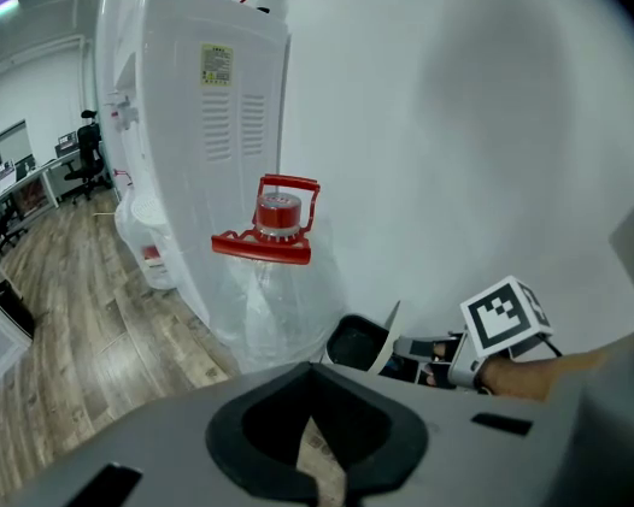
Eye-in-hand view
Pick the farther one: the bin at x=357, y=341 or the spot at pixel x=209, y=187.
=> bin at x=357, y=341
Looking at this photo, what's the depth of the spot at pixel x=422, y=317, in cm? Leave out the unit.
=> 39.0
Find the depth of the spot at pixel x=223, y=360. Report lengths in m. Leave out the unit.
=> 0.478
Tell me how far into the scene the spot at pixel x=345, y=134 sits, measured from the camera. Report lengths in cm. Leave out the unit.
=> 32.1
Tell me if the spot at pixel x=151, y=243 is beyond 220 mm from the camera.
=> Yes.
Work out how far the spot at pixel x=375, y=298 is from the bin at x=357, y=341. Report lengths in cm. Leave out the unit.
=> 16.1
